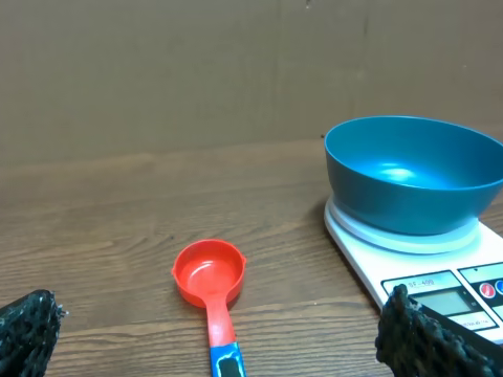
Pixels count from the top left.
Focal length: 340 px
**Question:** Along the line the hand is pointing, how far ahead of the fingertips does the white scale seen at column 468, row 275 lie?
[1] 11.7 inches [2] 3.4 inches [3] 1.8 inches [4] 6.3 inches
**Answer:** 4

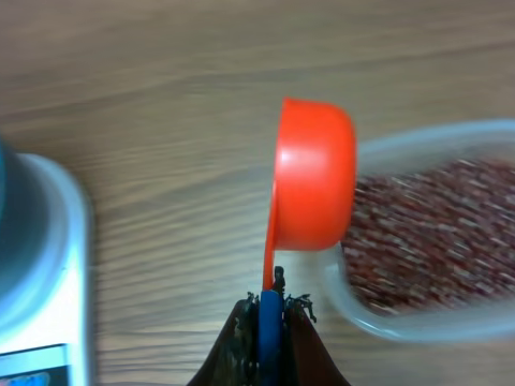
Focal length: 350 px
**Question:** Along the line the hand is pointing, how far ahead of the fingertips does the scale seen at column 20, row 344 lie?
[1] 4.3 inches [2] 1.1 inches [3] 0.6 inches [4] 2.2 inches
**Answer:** 1

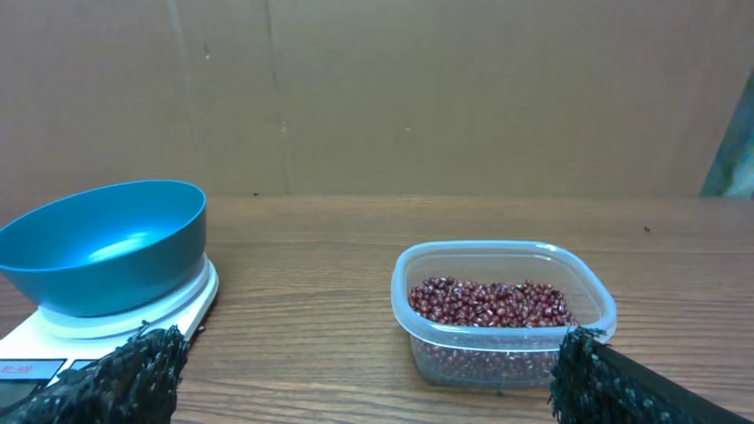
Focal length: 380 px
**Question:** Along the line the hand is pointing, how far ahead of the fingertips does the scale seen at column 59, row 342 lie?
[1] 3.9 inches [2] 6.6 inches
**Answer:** 2

